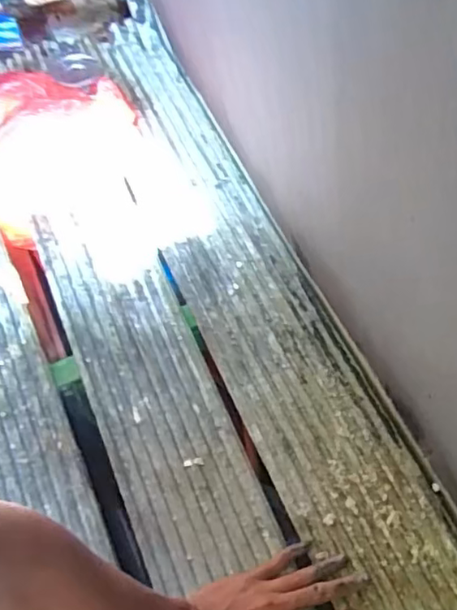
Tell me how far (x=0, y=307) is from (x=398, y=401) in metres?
0.52

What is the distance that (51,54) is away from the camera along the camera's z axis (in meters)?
1.07

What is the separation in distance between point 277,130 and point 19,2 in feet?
1.84

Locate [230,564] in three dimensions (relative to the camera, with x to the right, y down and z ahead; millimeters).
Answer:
(3, 269, 592)

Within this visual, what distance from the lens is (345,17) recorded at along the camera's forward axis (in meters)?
1.02

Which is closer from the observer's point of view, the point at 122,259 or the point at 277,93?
the point at 122,259

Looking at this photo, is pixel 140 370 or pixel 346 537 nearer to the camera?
pixel 346 537

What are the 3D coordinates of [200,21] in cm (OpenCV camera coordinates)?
(-3.6, -47.7, 113.3)

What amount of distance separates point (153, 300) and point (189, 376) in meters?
0.12

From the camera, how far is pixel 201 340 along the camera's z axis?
747mm

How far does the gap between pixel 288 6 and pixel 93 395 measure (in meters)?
0.69

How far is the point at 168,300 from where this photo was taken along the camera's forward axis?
0.78 metres

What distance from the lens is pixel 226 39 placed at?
3.789ft

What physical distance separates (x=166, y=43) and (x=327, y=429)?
680 millimetres

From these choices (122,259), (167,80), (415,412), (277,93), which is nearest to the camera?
(415,412)

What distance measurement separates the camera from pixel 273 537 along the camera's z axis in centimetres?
59.2

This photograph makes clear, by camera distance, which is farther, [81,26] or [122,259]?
[81,26]

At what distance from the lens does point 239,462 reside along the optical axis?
2.117 feet

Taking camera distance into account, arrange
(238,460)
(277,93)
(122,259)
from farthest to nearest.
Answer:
(277,93) > (122,259) > (238,460)

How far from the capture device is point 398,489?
571mm

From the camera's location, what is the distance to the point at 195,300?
2.515ft

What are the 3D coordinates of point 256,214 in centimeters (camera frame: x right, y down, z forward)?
(4.2, -11.2, 80.2)

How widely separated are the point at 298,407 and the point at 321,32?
0.70 m
